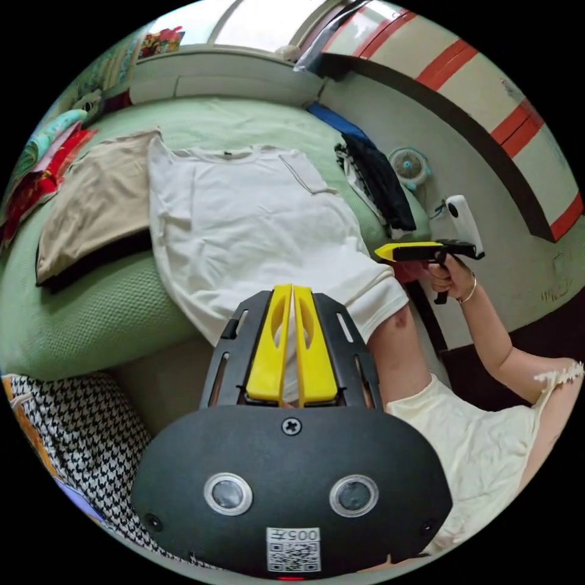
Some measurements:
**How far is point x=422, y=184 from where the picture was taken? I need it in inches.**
I'd estimate 34 in.

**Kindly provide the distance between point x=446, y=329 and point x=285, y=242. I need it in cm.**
Roughly 167 cm.

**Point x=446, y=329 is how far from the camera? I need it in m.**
About 1.17 m from the camera.

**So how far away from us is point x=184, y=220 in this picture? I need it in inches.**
Roughly 10 in.

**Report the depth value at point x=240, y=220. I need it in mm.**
About 294 mm from the camera.

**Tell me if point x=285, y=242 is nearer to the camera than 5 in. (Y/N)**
N

